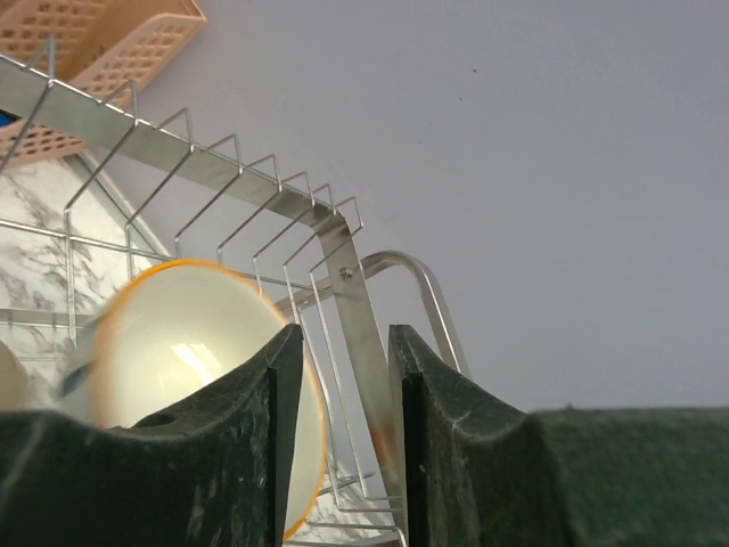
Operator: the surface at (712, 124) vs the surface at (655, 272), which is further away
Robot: the surface at (655, 272)
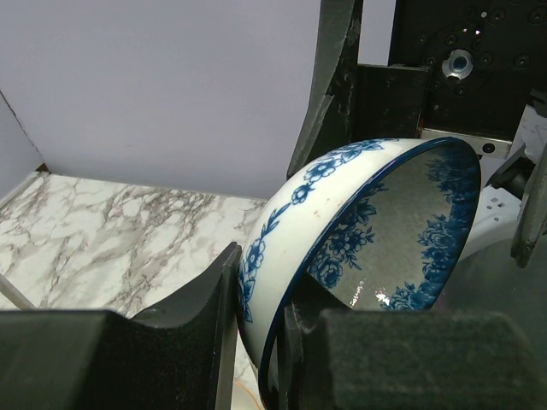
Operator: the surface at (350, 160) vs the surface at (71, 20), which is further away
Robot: the surface at (71, 20)
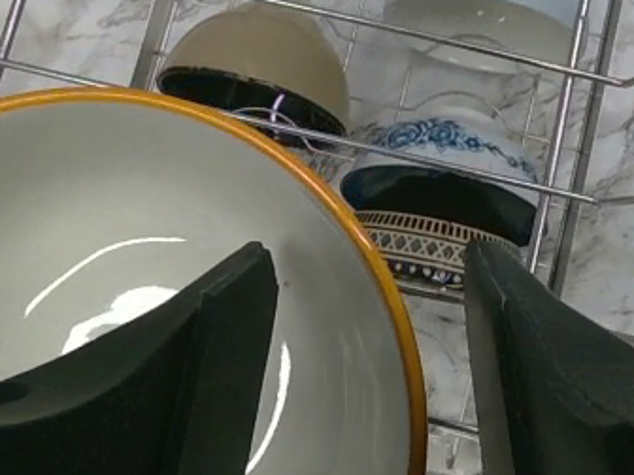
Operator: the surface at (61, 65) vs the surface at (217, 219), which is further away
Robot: the surface at (61, 65)
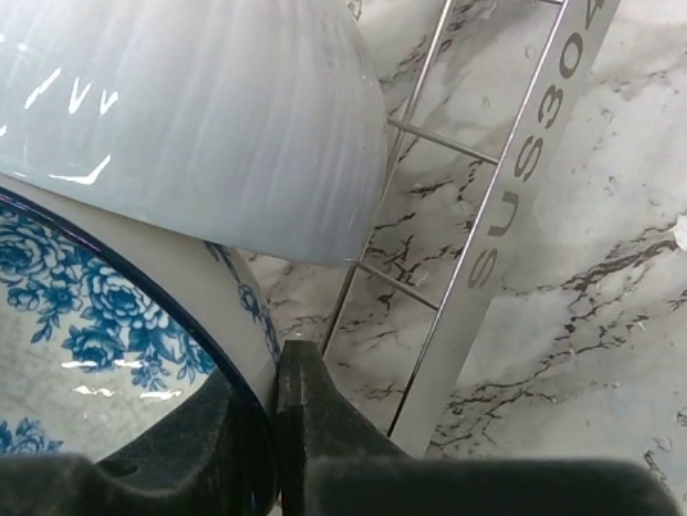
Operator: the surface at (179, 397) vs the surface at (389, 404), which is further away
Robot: the surface at (389, 404)
